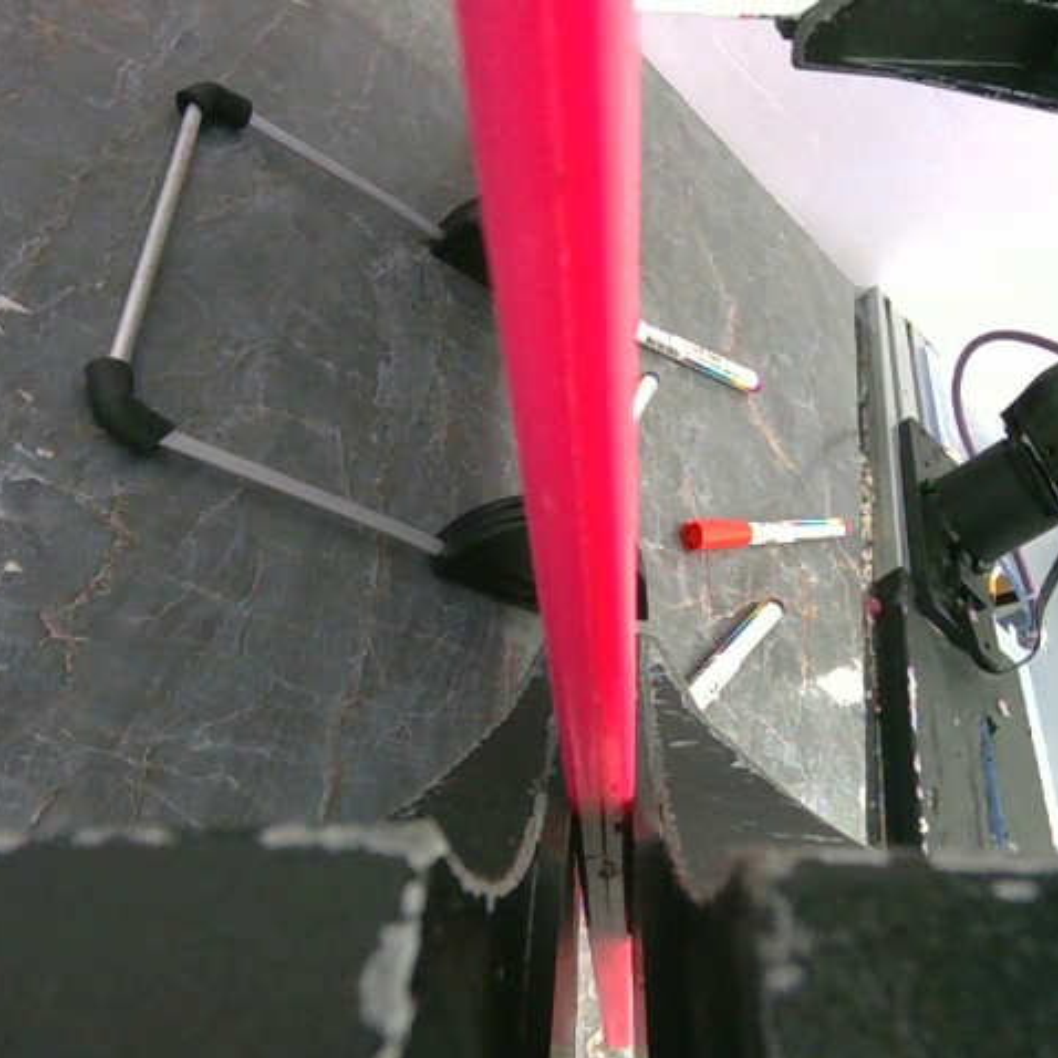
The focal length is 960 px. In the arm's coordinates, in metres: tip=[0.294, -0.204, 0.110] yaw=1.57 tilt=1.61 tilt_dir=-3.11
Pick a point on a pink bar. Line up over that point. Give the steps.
Pink bar: at (550, 54)
Spot straight below the gripper: (306, 871)
Offset right in the image ≈ -0.068 m (measured in the arm's xy plane; from this camera angle, the point appears right of the landing spot)
Offset up in the image ≈ -0.044 m (measured in the arm's xy plane; from this camera angle, the point appears above the landing spot)
Image right, in the arm's axes = (cos(yaw), sin(yaw)) = (cos(1.57), sin(1.57)) = (0.001, 1.000)
Image up, in the arm's axes = (-sin(yaw), cos(yaw)) = (-1.000, 0.001)
Move = offset right × image right + offset up × image up = -0.068 × (0.001, 1.000) + (-0.044) × (-1.000, 0.001) = (0.044, -0.068) m
Target = tip + move = (0.294, -0.204) + (0.044, -0.068) = (0.338, -0.272) m
Length of the move = √(0.044² + (-0.068)²) = 0.081 m
Lined up already (within 0.02 m)? 0.081 ≥ 0.02, so no
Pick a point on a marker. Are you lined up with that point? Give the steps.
Marker: at (713, 676)
Spot straight below the gripper: (306, 871)
Offset right in the image ≈ 0.135 m
Offset up in the image ≈ 0.110 m
Image right, in the arm's axes = (cos(yaw), sin(yaw)) = (cos(1.57), sin(1.57)) = (0.001, 1.000)
Image up, in the arm's axes = (-sin(yaw), cos(yaw)) = (-1.000, 0.001)
Move = offset right × image right + offset up × image up = 0.135 × (0.001, 1.000) + 0.110 × (-1.000, 0.001) = (-0.110, 0.135) m
Target = tip + move = (0.294, -0.204) + (-0.110, 0.135) = (0.184, -0.069) m
Length of the move = √((-0.110)² + 0.135²) = 0.174 m
Lined up (within 0.02 m)? 0.174 ≥ 0.02, so no
